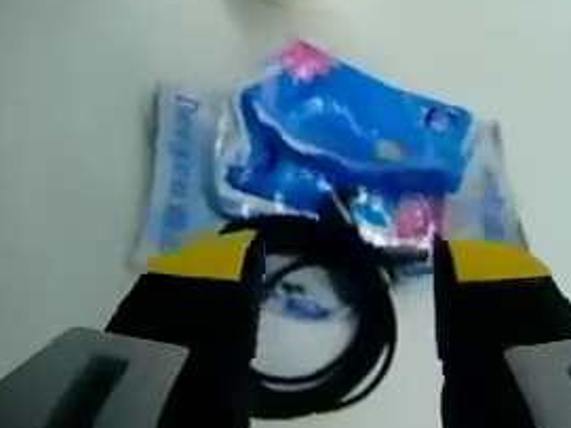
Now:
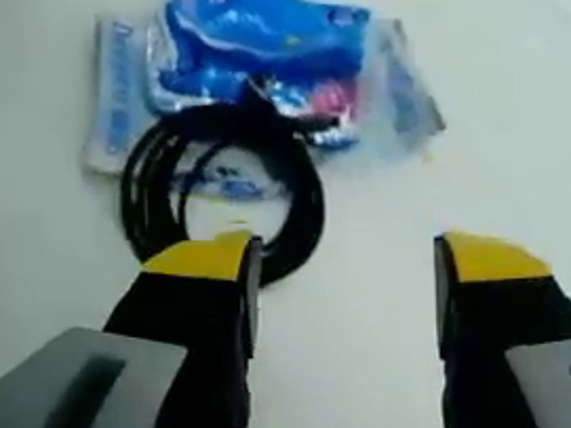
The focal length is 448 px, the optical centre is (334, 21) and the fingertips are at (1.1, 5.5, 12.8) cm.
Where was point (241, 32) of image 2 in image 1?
[326, 129]
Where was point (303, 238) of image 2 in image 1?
[364, 368]
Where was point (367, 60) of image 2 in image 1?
[464, 182]
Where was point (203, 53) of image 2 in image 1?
[281, 152]
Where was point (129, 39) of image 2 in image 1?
[194, 115]
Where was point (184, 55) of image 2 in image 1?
[258, 150]
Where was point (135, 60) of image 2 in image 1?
[200, 142]
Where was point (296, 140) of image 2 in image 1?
[374, 268]
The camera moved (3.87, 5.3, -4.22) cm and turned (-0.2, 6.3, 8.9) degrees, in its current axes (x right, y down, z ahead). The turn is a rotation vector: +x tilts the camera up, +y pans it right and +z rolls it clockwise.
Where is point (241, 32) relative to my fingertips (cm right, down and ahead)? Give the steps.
In image 1: (326, 129)
Lens distortion: small
With the camera's turn undone = (326, 129) rotated by (0.2, -6.3, -8.9) degrees = (294, 132)
Disparity in y = 132 - 32 = 100 px
Pixels from centre = 132 - 21 = 111 px
Depth = (focal length × move down - pixels from centre × move ahead) / disparity = (448 × 5.3 - 111 × (-4.22)) / 100 = (2374.4 - (-468.42)) / 100 = 2842.82 / 100 = 28.4 cm
Right of the camera = (x - centre x) × depth / focal length = (241 - 334) × 28.4 / 448 = -5.9 cm
Down from the camera = (y - centre y) × depth / focal length = (32 - 21) × 28.4 / 448 = 0.7 cm
Offset = (right, down, depth) - fingertips = (-5.9, 0.7, 28.4) - (1.1, 5.5, 12.8) = (-7.0, -4.8, 15.6) cm
Would closing now pinch that exact spot? no
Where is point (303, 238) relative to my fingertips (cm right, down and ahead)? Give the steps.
In image 1: (364, 368)
Lens distortion: too large to triangulate
Estimated depth ≈ 21.4 cm
Right of the camera ≈ -1.6 cm
Down from the camera ≈ 11.3 cm
Offset = (right, down, depth) - fingertips = (-1.6, 11.3, 21.4) - (1.1, 5.5, 12.8) = (-2.7, 5.8, 8.6) cm
Would closing now pinch that exact spot? no
